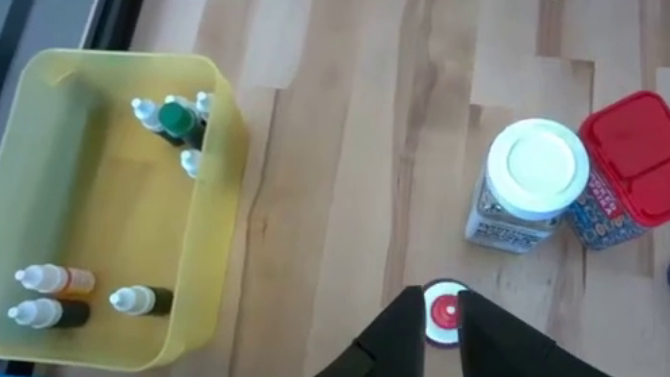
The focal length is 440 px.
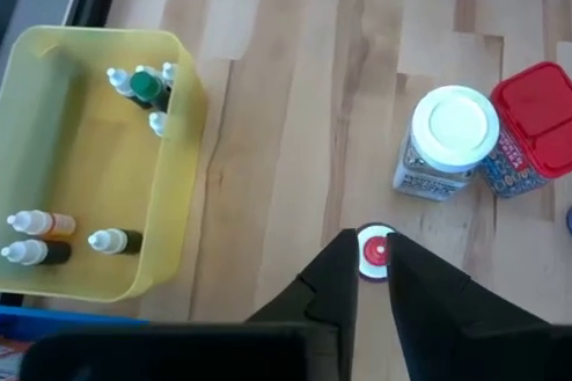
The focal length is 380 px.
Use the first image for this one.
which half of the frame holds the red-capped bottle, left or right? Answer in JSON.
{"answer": "right"}
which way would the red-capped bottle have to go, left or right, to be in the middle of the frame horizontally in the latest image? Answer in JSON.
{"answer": "left"}
